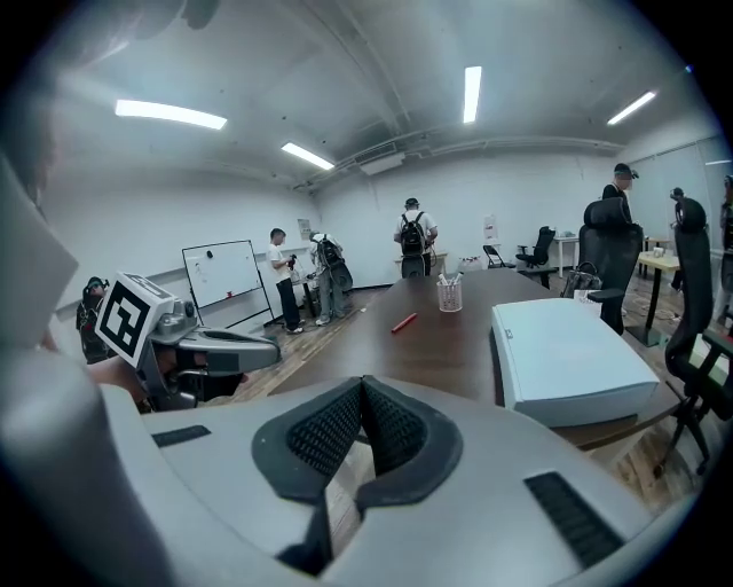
The red marker at 403,325 and the pen holder at 448,297 are 0.6 ft apart.
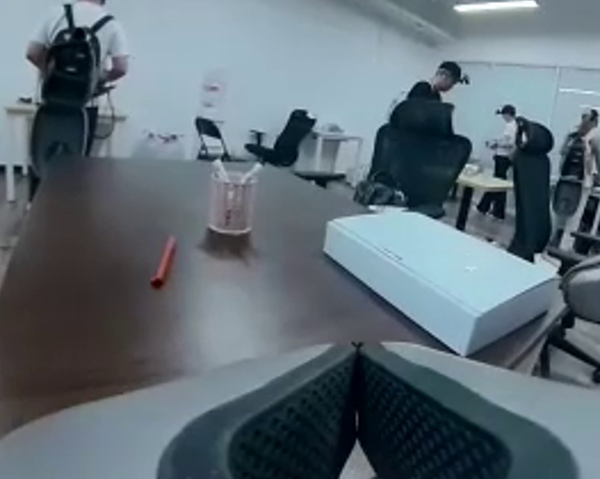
The pen holder at 231,197 and the point at 425,1 are 19.8 ft apart.
